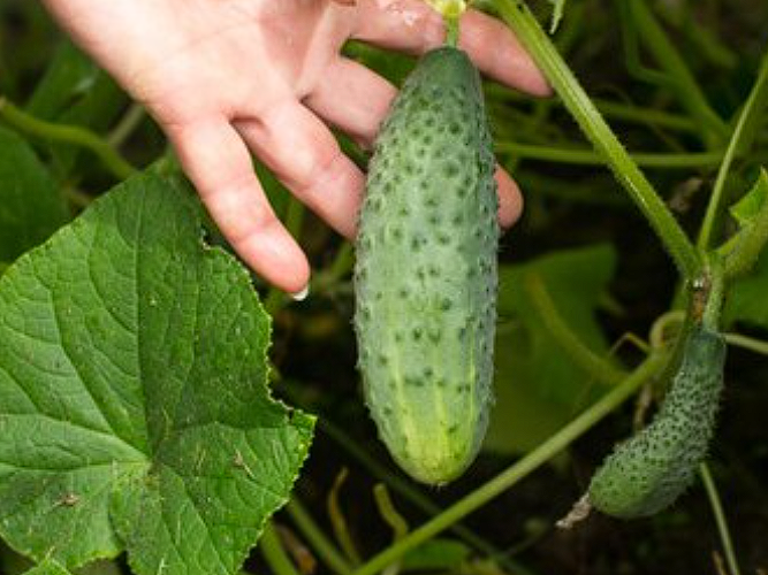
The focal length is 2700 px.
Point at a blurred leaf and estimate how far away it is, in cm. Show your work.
Pixel: (540, 351)
Edge pixels: (512, 454), (577, 250)
Size in the image = √((577 − 512)² + (454 − 250)²) = 214 px
Physical size ≈ 7.5 cm
Depth = focal length × physical size / size in the image = 2700 × 7.5 / 214 = 94.6 cm
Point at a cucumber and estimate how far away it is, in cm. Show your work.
Pixel: (431, 270)
Edge pixels: (424, 481), (438, 50)
Size in the image = √((438 − 424)² + (481 − 50)²) = 431 px
Physical size ≈ 11.0 cm
Depth = focal length × physical size / size in the image = 2700 × 11.0 / 431 = 68.9 cm
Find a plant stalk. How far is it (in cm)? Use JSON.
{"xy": [494, 484], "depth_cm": 77.3}
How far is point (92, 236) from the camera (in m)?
0.735
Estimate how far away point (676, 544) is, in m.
0.943
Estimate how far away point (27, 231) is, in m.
0.860
